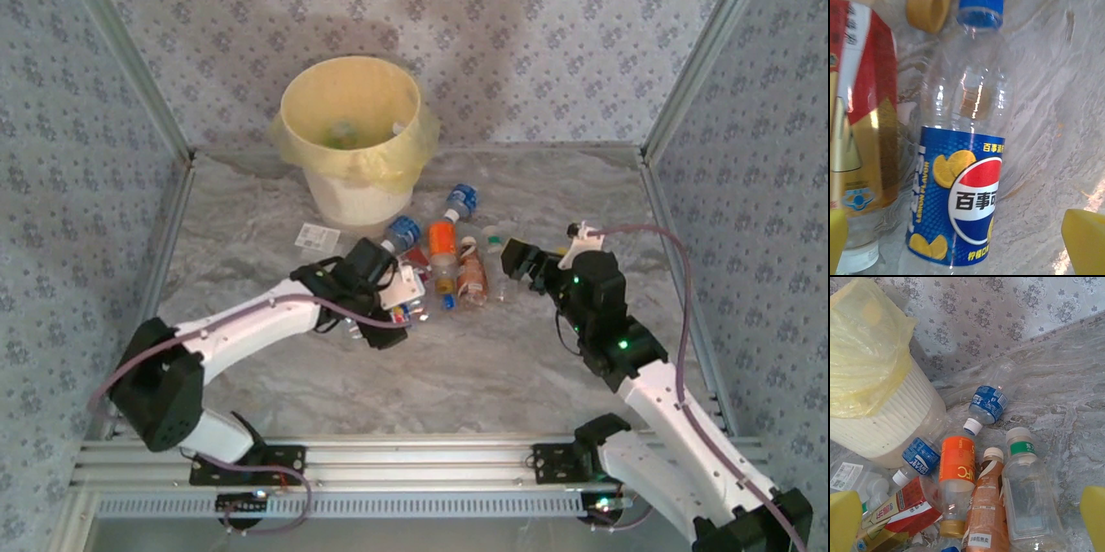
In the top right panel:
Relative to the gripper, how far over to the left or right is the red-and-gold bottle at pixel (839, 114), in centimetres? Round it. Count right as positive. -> -7
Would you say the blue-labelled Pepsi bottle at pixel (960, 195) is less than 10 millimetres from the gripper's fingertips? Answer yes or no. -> No.
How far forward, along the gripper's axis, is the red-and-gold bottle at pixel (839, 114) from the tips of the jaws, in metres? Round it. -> 0.06
